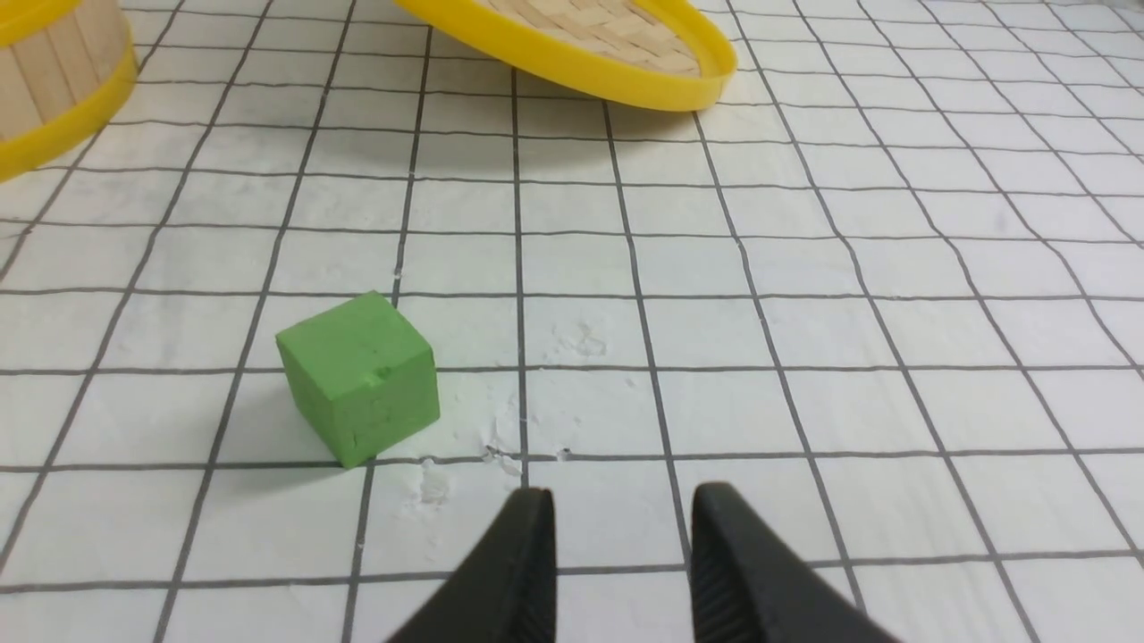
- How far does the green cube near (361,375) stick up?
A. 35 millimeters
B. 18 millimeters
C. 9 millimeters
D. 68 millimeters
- A.
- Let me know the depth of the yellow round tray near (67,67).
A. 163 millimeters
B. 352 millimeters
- B.
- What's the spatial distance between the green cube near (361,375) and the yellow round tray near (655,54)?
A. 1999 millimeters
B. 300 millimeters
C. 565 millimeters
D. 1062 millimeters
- B.
